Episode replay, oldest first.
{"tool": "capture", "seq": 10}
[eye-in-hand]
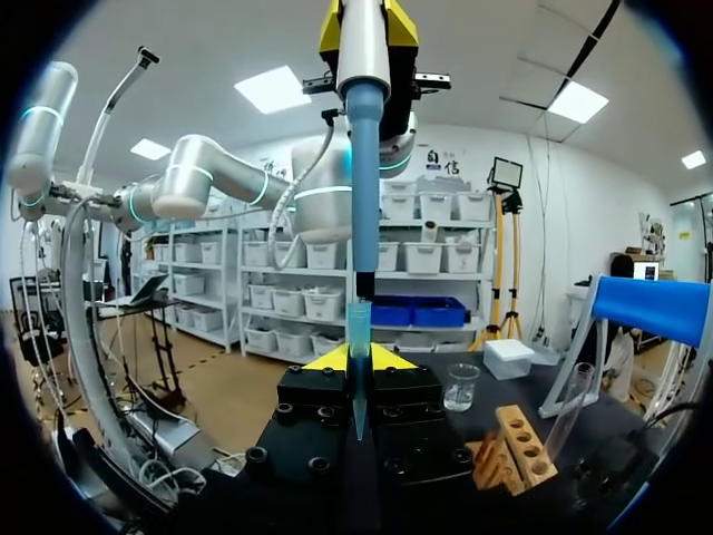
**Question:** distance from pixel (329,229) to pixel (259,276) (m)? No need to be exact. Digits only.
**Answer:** 2.6

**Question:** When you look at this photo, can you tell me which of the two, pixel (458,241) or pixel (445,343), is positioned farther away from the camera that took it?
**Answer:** pixel (445,343)

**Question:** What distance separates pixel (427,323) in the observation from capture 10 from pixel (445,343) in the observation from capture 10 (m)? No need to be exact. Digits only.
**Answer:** 0.5

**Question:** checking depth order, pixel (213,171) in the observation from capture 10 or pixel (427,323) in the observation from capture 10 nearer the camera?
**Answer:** pixel (213,171) in the observation from capture 10

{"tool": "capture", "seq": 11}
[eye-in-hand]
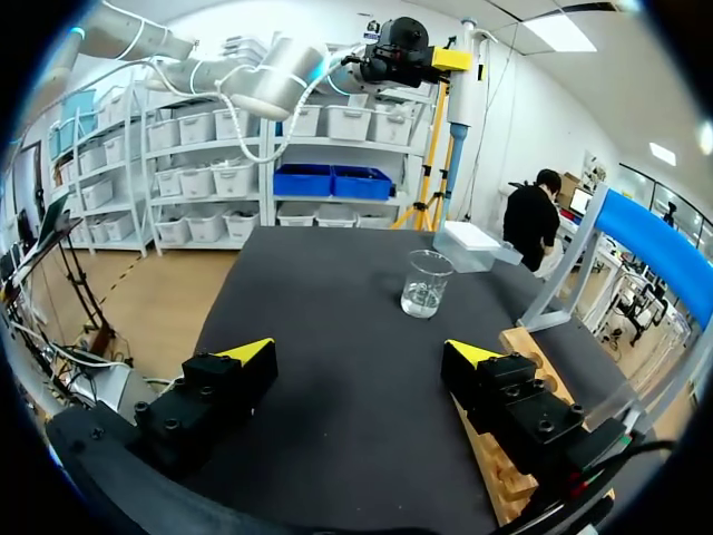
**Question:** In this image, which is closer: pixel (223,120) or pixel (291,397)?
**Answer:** pixel (291,397)

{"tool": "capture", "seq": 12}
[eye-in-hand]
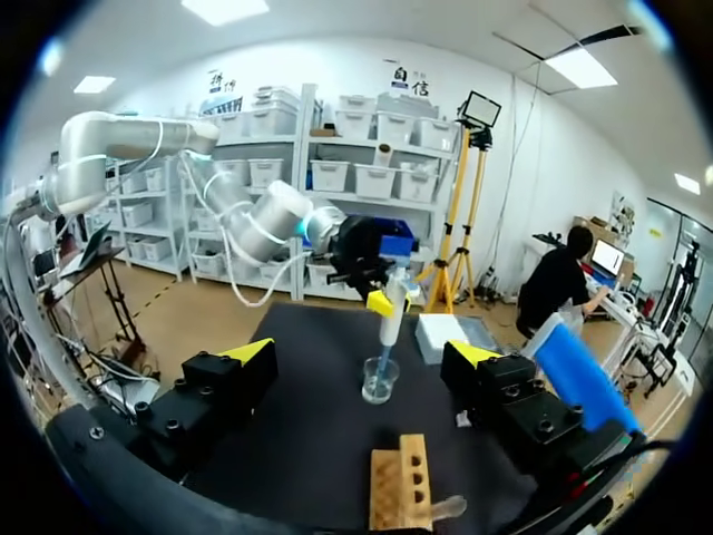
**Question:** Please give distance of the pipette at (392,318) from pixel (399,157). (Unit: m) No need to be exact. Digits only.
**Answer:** 1.9

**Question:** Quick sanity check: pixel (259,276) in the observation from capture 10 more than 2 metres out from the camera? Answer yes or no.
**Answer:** yes

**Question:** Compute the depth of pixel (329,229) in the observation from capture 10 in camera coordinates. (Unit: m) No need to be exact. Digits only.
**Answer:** 0.4

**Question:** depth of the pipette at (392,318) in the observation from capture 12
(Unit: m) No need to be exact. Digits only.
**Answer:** 0.3

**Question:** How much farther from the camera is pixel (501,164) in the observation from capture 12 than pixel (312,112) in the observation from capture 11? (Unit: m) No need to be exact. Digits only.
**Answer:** 0.7

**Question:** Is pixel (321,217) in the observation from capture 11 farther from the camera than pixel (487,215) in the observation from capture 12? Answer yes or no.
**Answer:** no

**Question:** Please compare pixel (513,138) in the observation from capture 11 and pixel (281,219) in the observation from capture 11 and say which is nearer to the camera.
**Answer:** pixel (281,219) in the observation from capture 11

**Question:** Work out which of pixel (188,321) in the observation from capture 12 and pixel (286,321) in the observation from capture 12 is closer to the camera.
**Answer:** pixel (286,321) in the observation from capture 12

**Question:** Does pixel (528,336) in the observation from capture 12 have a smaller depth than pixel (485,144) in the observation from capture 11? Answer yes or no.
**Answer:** yes

